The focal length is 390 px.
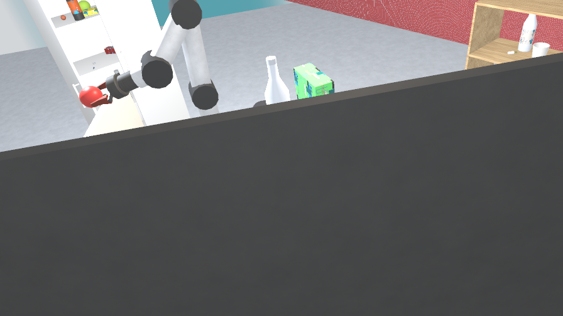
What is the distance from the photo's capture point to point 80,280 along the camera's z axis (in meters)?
0.600

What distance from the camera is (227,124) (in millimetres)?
461

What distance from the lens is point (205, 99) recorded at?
51.62 inches

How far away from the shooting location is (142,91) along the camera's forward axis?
9.084 feet

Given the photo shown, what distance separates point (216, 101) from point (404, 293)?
0.881 metres

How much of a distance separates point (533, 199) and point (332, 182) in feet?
1.060

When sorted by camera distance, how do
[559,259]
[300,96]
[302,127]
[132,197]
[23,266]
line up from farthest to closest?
[300,96]
[559,259]
[23,266]
[132,197]
[302,127]

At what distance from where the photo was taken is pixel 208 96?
51.57 inches

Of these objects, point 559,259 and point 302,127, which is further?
point 559,259

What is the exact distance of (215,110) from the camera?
54.00 inches

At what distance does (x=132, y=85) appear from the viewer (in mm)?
1192

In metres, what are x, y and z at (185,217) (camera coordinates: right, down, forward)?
(-0.134, 0.084, 0.544)

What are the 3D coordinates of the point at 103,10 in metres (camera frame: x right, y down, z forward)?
(-1.097, -0.914, 2.406)

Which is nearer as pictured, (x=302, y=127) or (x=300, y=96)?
(x=302, y=127)

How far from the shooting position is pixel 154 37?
2656 mm

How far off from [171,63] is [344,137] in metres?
0.856

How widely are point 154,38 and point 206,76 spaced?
5.240 ft

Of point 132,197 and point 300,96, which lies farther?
point 300,96

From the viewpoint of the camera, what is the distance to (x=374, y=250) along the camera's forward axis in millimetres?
628

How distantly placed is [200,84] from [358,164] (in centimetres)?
89.7

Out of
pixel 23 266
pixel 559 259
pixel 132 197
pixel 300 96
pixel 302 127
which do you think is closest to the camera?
pixel 302 127

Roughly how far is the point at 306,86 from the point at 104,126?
24.66 inches

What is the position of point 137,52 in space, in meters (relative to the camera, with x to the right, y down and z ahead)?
(-0.974, -0.715, 2.631)
